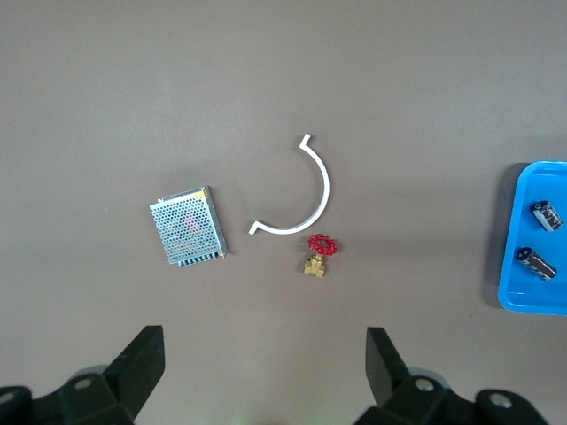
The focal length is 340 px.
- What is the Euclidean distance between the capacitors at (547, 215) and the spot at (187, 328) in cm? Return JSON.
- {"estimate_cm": 67.5}
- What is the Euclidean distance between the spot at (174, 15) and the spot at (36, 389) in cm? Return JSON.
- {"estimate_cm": 78.3}
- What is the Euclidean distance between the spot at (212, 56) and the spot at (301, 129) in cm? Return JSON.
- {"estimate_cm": 19.4}
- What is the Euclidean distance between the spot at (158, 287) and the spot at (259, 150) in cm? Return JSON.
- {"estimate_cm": 32.4}
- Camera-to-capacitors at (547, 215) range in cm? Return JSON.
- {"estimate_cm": 56.6}
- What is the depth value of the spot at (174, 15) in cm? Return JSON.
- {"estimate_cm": 56.7}
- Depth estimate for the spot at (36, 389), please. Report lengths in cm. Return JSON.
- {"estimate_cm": 70.9}
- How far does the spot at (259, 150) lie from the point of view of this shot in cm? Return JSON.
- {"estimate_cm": 60.0}
